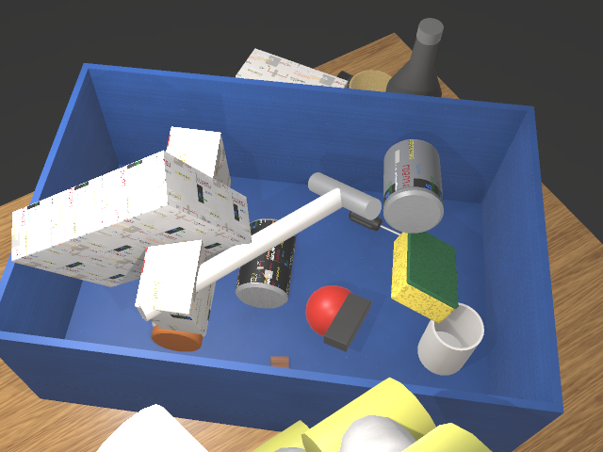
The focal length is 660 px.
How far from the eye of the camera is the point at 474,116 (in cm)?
89.2

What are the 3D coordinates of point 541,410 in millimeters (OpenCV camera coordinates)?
(236, 181, 669)

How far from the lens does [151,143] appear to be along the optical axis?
1.01 m

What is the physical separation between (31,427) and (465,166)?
2.295 feet

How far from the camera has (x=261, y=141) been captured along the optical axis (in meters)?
0.98

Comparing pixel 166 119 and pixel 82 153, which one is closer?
pixel 82 153

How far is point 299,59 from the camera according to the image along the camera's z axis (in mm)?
2463

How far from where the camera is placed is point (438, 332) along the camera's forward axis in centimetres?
93.7

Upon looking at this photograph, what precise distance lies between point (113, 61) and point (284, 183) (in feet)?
5.28

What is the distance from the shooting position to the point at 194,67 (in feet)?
7.96

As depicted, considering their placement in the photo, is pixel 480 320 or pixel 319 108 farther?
pixel 319 108

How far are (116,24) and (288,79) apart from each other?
1.73 meters

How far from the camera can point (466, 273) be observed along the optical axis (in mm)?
992

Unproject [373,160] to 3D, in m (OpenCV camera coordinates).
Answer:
(0.106, -0.097, 0.994)

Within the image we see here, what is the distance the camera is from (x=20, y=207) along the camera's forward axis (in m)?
1.02

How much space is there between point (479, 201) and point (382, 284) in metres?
0.22
